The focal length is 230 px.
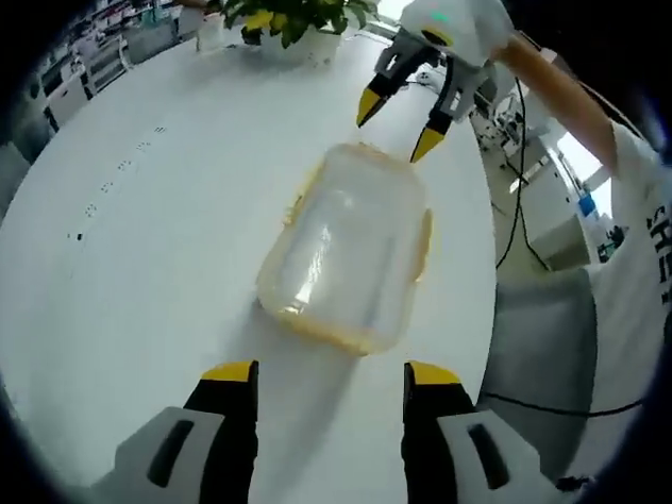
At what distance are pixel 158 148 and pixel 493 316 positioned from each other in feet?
1.844

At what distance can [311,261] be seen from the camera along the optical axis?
226 millimetres

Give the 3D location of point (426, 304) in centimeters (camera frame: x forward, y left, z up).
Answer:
(24.3, -10.7, -6.1)

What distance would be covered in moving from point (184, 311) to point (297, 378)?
0.122 metres

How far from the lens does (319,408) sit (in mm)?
170

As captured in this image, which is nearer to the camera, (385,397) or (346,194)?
(385,397)

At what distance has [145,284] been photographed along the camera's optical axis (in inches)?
6.50

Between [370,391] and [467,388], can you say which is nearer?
[370,391]

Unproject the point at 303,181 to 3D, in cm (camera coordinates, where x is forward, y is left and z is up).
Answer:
(26.3, 3.9, 8.6)

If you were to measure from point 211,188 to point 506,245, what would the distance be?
2190mm

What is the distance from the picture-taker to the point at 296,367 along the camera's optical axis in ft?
0.594

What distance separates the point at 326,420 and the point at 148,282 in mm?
222

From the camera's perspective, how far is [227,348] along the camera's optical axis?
0.170 metres

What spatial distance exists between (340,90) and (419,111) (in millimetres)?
206

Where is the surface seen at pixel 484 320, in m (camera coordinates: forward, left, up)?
(0.261, -0.214, -0.096)

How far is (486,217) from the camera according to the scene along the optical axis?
0.351 m

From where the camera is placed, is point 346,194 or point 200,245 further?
point 346,194

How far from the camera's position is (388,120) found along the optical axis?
0.381 m

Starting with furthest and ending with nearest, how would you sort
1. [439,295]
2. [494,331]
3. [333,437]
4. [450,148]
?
1. [450,148]
2. [494,331]
3. [439,295]
4. [333,437]

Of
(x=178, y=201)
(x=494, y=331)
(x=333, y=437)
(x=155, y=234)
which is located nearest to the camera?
(x=333, y=437)

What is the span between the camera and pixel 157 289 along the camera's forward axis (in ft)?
0.552

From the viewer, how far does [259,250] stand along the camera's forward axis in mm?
215

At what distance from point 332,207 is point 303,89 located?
297 millimetres
